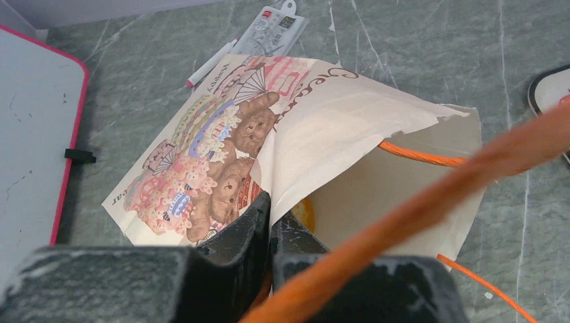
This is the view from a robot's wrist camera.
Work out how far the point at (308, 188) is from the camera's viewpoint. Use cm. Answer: 13
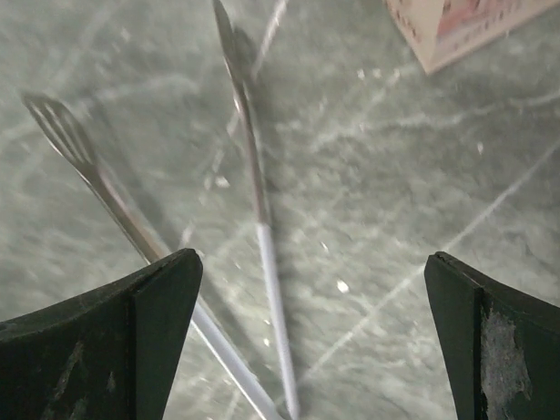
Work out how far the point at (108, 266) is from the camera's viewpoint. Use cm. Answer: 31
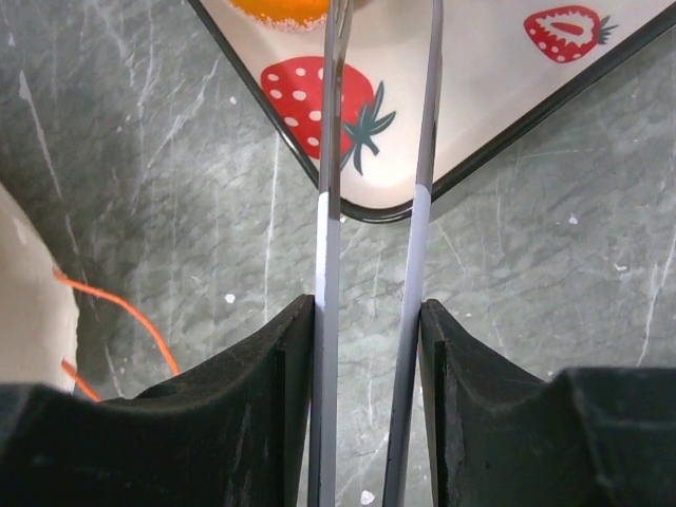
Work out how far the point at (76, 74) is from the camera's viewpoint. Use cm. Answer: 35
